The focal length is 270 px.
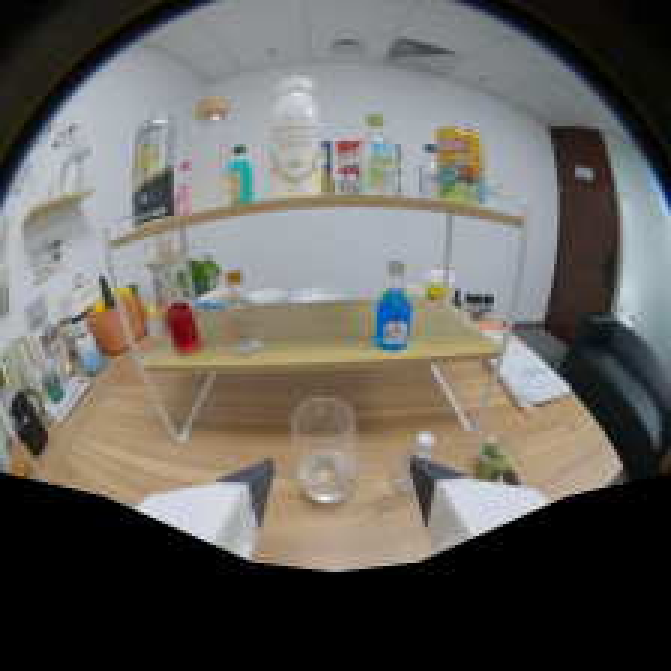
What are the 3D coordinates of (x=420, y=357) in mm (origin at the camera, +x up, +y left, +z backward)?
(-23, -96, -285)

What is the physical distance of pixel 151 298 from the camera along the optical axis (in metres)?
0.660

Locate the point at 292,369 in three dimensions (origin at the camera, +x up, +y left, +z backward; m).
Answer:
(-0.036, 0.048, -0.284)

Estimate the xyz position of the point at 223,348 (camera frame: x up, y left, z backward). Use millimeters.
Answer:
(-15, 143, -311)

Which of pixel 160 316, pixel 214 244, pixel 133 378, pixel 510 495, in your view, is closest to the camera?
pixel 510 495

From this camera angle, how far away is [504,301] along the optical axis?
2213 millimetres

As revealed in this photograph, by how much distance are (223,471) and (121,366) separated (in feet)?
1.674

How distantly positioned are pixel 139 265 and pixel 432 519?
157.6 centimetres

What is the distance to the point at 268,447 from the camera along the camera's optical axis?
0.362 meters

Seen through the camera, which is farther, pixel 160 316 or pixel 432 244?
pixel 432 244

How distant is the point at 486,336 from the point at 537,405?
24.6 centimetres

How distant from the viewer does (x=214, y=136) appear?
0.597 ft

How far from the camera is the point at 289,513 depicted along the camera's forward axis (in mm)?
265

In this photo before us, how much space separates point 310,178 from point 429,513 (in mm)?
265

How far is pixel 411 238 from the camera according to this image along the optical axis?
1.942m

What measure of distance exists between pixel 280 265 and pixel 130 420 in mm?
1800

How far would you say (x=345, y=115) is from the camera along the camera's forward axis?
1.458m

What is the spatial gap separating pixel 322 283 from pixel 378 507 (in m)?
1.946

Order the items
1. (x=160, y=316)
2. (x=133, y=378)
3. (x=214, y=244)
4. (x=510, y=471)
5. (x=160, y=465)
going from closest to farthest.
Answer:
(x=510, y=471)
(x=160, y=465)
(x=133, y=378)
(x=160, y=316)
(x=214, y=244)

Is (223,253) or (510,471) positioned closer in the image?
(510,471)

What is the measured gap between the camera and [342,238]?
1.935m

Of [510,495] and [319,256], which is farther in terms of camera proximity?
[319,256]

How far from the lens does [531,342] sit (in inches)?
79.68
